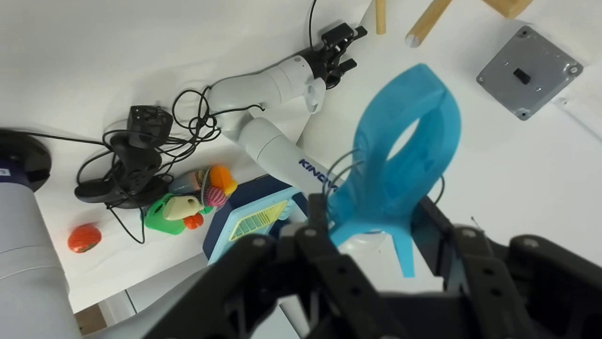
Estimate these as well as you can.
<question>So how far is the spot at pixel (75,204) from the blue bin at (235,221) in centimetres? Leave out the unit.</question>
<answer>41.2</answer>
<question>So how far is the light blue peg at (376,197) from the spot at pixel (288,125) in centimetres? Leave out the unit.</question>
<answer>82.8</answer>
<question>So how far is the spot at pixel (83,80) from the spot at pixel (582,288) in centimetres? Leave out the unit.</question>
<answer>56.2</answer>
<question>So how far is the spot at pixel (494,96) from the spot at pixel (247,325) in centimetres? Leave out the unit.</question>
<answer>59.0</answer>
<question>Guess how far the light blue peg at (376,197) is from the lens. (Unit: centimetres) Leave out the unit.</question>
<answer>15.0</answer>
